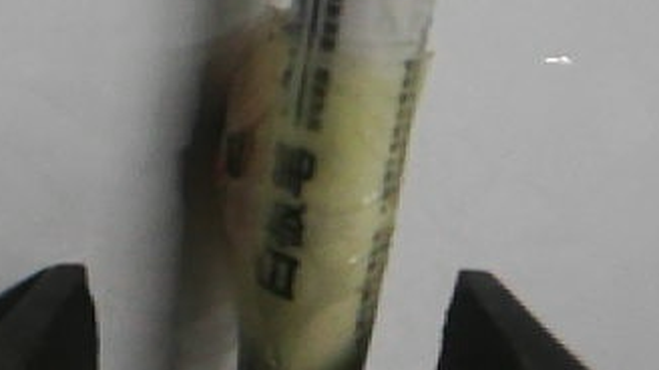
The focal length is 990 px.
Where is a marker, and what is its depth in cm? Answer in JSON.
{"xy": [312, 167], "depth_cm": 11.0}
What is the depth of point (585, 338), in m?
0.192
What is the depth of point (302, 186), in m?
0.111
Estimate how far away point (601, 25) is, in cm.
17.0
